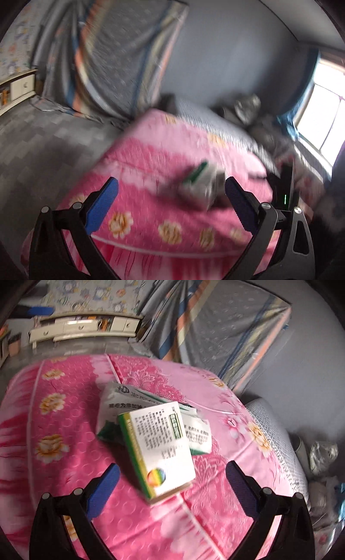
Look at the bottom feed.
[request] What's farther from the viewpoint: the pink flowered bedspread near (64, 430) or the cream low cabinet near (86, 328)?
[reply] cream low cabinet
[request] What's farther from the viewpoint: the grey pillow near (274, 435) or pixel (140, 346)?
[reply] pixel (140, 346)
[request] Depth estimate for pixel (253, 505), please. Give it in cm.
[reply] 5.9
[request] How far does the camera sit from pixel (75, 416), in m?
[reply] 0.151
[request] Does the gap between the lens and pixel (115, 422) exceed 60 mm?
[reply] Yep.
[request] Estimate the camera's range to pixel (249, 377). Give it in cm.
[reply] 117.9
